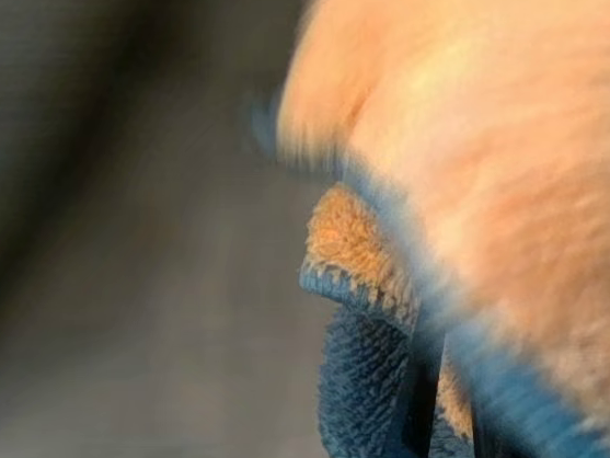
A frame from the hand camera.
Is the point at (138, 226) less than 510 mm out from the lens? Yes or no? yes
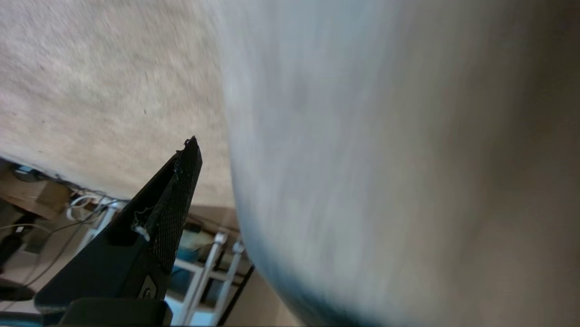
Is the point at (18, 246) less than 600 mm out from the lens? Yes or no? no
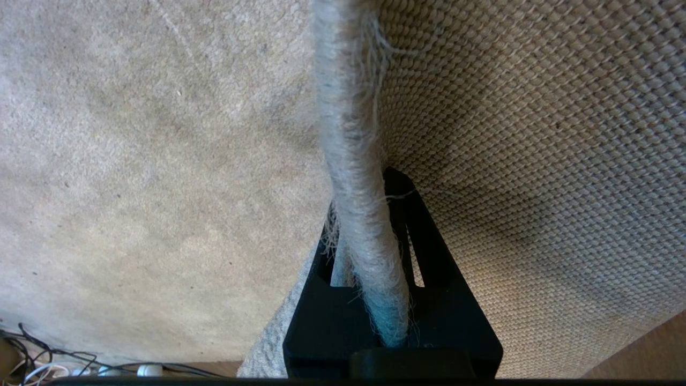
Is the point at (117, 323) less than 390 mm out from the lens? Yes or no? no
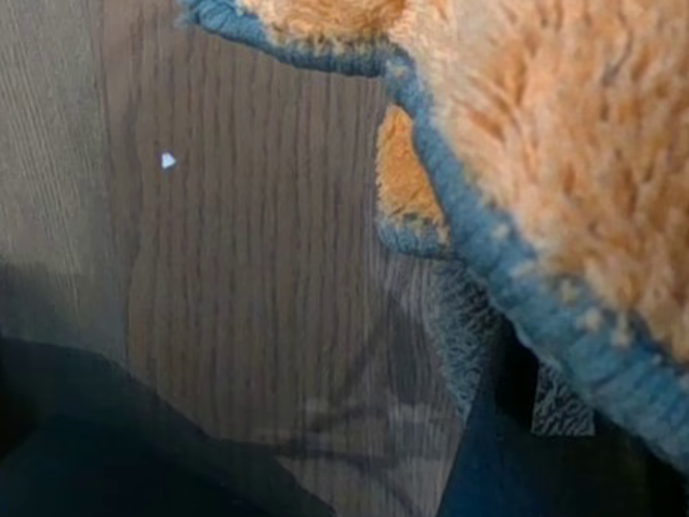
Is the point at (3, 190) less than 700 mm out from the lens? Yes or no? yes
